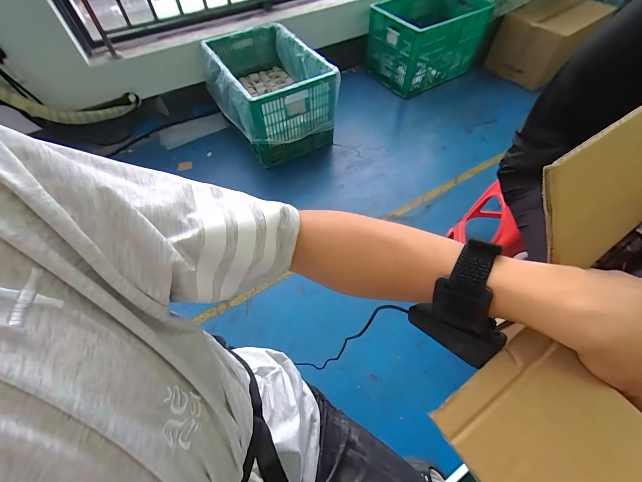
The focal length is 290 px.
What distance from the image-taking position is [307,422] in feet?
1.440

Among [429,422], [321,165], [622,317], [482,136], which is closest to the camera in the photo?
[622,317]

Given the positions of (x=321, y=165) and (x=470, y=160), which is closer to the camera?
(x=321, y=165)

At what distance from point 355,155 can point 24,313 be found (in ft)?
5.307

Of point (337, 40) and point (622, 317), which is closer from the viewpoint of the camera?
point (622, 317)

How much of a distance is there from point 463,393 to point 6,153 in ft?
0.998

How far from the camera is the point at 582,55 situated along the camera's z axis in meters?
0.620

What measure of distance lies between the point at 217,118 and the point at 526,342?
1.814 meters

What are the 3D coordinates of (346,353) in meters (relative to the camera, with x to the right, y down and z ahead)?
(0.094, 0.416, 1.071)

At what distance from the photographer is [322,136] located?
1593mm

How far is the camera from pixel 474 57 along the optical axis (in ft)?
6.770

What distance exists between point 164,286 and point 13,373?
0.249ft

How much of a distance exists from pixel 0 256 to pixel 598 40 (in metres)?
0.956

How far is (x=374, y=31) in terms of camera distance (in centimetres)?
191.9

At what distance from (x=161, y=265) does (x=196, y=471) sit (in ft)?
0.557

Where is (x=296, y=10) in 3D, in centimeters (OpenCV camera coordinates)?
(-14.6, -137.6, 172.8)

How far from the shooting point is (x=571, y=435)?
0.178m

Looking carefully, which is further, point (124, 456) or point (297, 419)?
point (297, 419)

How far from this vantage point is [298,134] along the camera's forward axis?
1.486m

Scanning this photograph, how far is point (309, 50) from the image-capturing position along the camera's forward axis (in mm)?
1451

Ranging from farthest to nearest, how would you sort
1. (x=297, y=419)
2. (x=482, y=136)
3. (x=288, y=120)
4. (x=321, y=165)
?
(x=482, y=136) > (x=321, y=165) > (x=288, y=120) > (x=297, y=419)

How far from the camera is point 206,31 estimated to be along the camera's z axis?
5.065ft

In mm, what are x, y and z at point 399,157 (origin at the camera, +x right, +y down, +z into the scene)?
(463, -497, 1710)
